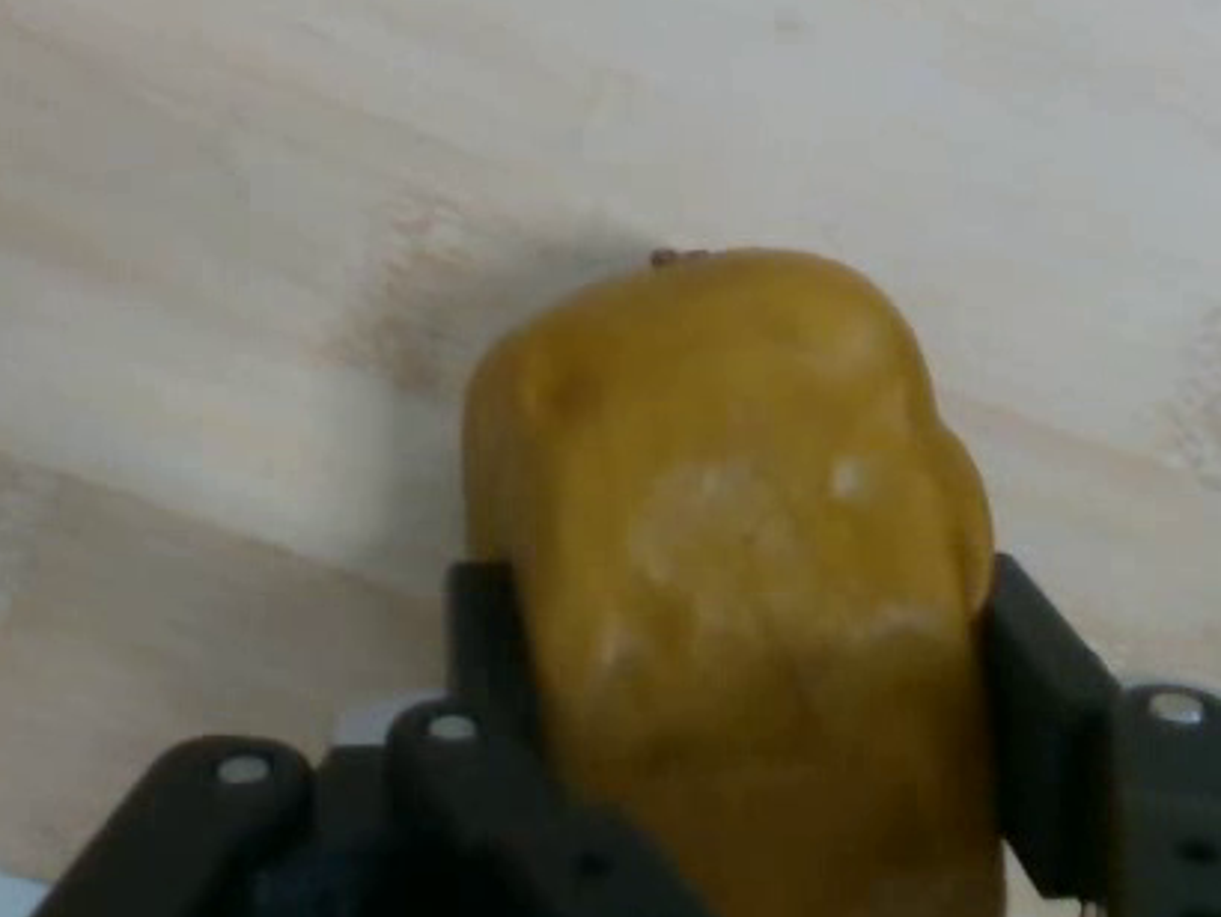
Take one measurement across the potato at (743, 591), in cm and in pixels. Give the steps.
Real size ≈ 4.6 cm
Edges: (521, 599), (988, 583)
Size in pixels = √((988 - 521)² + (599 - 583)²) = 467 px
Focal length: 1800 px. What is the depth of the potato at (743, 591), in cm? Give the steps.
Depth = focal length × real size / size in pixels = 1800 × 4.6 / 467 = 17.7 cm
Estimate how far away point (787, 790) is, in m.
0.167
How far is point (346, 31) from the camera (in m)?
0.227
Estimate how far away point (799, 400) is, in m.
0.176
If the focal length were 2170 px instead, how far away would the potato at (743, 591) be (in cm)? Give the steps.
Depth = focal length × real size / size in pixels = 2170 × 4.6 / 467 = 21.4 cm
